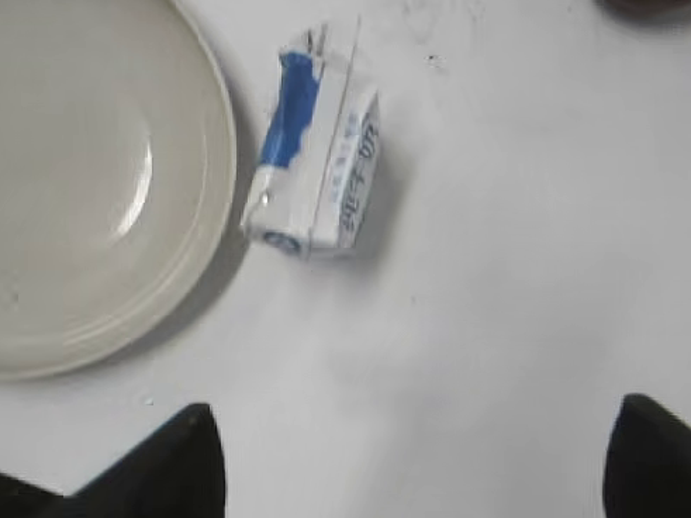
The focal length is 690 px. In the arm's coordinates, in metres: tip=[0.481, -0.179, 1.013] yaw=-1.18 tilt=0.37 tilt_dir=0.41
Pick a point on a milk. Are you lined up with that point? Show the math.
Milk: at (314, 158)
Spot straight below the gripper: (414, 336)
Gap right in the picture ~ -0.036 m
Gap up in the picture ~ 0.073 m
Picture right, in the arm's axes = (cos(yaw), sin(yaw)) = (cos(-1.18), sin(-1.18)) = (0.381, -0.925)
Picture up, in the arm's axes = (-sin(yaw), cos(yaw)) = (0.925, 0.381)
Move = gap right * picture right + gap up * picture up = -0.036 * (0.381, -0.925) + 0.073 * (0.925, 0.381) = (0.054, 0.061) m
Target = tip + move = (0.481, -0.179) + (0.054, 0.061) = (0.535, -0.118) m
Distance to move = sqrt(0.054**2 + 0.061**2) = 0.081 m
Lined up (within 0.02 m)? 0.081 >= 0.02, so no
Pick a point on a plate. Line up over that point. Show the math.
Plate: at (200, 239)
Spot straight below the gripper: (414, 336)
Gap right in the picture ~ -0.101 m
Gap up in the picture ~ 0.048 m
Picture right, in the arm's axes = (cos(yaw), sin(yaw)) = (cos(-1.18), sin(-1.18)) = (0.381, -0.925)
Picture up, in the arm's axes = (-sin(yaw), cos(yaw)) = (0.925, 0.381)
Move = gap right * picture right + gap up * picture up = -0.101 * (0.381, -0.925) + 0.048 * (0.925, 0.381) = (0.006, 0.112) m
Target = tip + move = (0.481, -0.179) + (0.006, 0.112) = (0.487, -0.067) m
Distance to move = sqrt(0.006**2 + 0.112**2) = 0.112 m
Lined up to begin with (within 0.02 m)? 0.112 >= 0.02, so no
